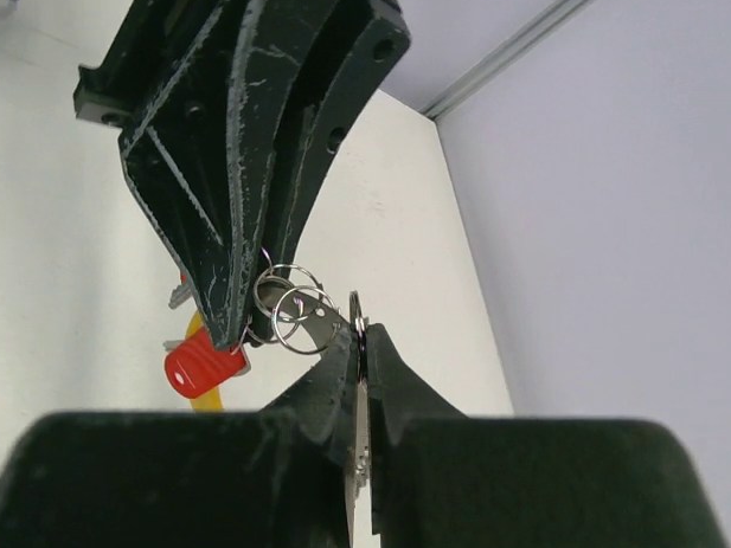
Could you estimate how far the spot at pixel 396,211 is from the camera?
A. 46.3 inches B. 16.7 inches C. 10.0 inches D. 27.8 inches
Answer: D. 27.8 inches
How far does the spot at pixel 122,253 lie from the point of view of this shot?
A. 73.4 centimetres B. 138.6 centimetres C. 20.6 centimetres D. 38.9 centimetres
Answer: D. 38.9 centimetres
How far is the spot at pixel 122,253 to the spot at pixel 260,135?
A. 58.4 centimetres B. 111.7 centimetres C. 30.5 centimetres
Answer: C. 30.5 centimetres
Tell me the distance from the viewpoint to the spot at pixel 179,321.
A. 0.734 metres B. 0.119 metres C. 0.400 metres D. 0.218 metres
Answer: C. 0.400 metres
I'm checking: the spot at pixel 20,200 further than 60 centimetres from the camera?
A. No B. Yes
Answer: A. No
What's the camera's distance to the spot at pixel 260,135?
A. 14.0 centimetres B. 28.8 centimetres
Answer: A. 14.0 centimetres
